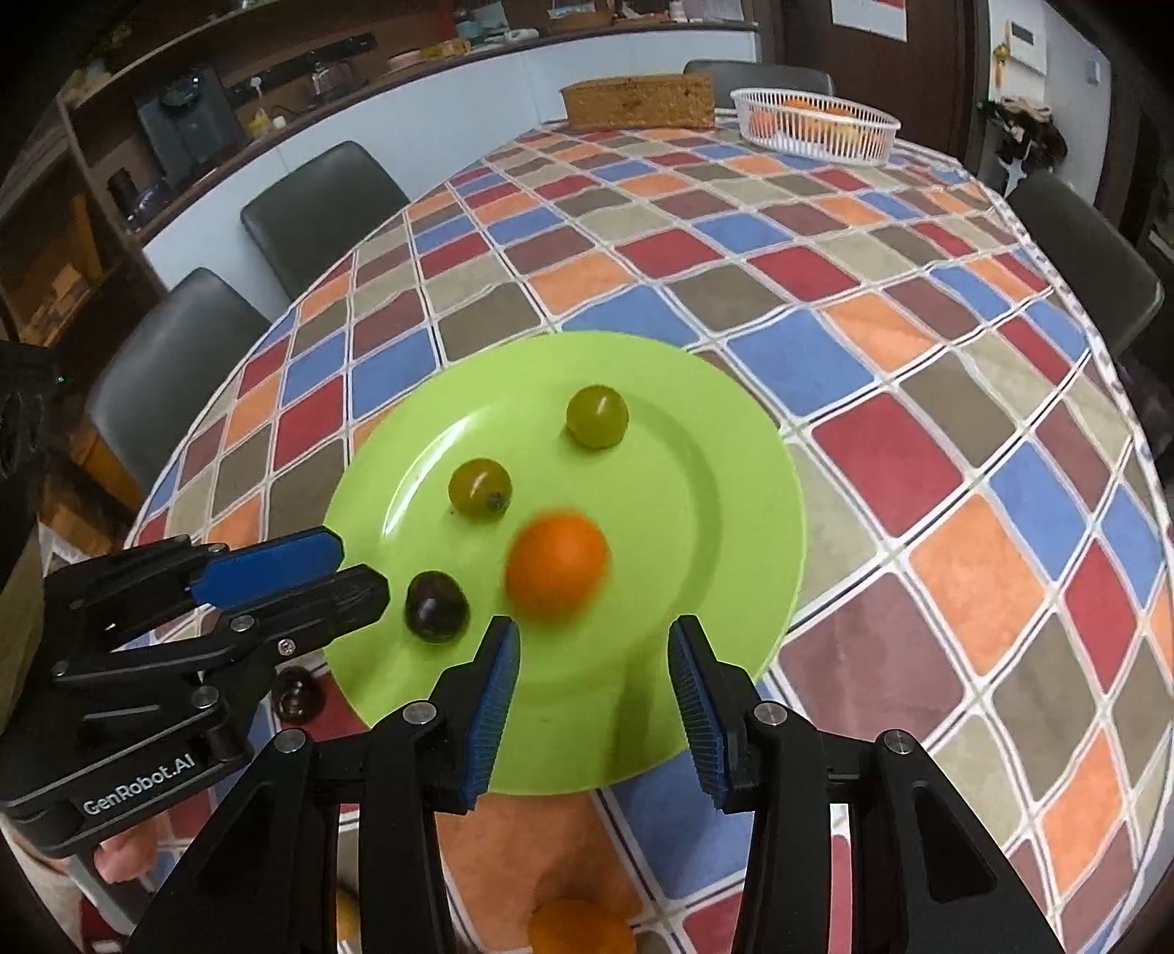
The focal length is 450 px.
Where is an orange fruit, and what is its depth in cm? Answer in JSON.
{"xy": [558, 563], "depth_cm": 15.4}
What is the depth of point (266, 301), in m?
0.728
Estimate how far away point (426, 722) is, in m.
0.073
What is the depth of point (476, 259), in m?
0.357
